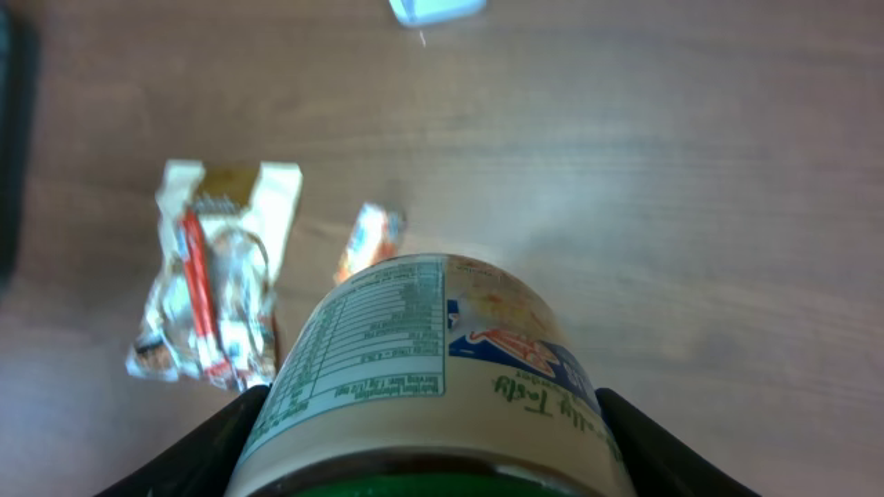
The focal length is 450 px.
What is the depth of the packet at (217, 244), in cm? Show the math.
True size: about 21.5 cm
Opposite edges: (199, 378), (228, 167)
Size in the image = sqrt((228 - 199)^2 + (378 - 167)^2) = 213 px
Depth = focal length * true size / size in the image = 450 * 21.5 / 213 = 45.4 cm
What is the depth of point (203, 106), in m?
0.48
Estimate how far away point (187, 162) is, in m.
0.48
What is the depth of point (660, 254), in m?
0.39
